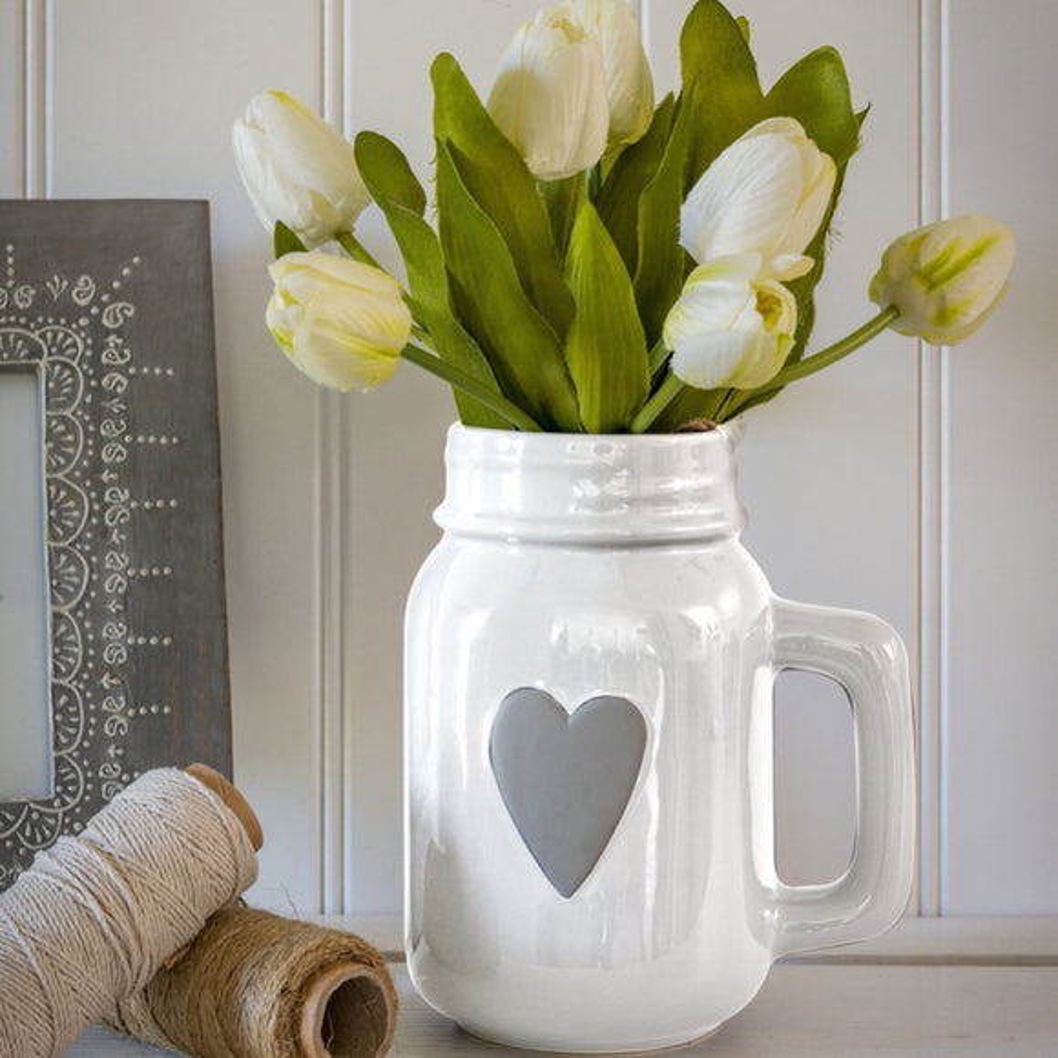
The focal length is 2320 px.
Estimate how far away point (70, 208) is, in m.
0.770
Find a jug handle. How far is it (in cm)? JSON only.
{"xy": [876, 774], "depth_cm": 67.7}
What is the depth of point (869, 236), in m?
0.791
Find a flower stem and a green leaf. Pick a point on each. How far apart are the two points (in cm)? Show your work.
Flower stem: at (819, 358), depth ~ 66.6 cm
Green leaf: at (425, 267), depth ~ 66.2 cm
Offset across the image ~ 11.6 cm
Depth offset = 66.6 - 66.2 = 0.4 cm
Straight-line distance = sqrt(offset across the image**2 + depth offset**2) = sqrt(11.6**2 + 0.4**2) = 11.6 cm
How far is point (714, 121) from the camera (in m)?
0.672
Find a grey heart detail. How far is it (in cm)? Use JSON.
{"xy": [566, 776], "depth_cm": 64.1}
